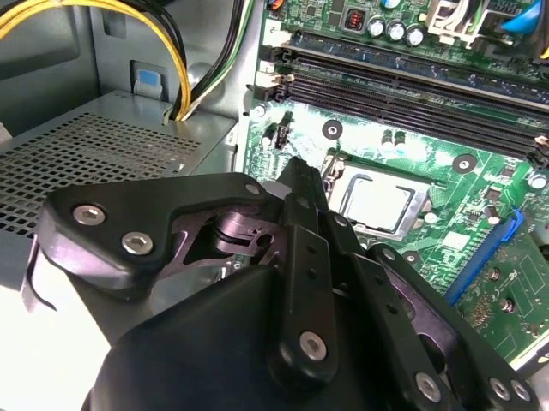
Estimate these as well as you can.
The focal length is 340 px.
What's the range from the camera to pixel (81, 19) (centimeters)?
19.8 centimeters
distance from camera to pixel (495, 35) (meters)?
0.140 meters
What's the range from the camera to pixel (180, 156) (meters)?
0.171 meters
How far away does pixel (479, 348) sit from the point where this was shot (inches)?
3.5 inches
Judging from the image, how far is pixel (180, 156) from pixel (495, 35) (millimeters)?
150 millimeters
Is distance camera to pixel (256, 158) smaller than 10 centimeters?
no
